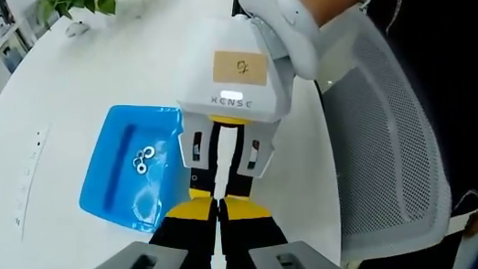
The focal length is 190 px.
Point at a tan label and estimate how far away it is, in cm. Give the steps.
Pixel: (238, 68)
Endpoints: (214, 66), (266, 69)
Span in the image = √((266 − 214)² + (69 − 66)²) = 52 px
True span ≈ 2.5 cm
Depth = focal length × true span / span in the image = 190 × 2.5 / 52 = 9.1 cm
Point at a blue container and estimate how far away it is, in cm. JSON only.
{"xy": [134, 200], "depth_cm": 23.9}
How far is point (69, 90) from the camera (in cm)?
38.2
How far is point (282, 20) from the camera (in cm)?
8.0
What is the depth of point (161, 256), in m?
0.050
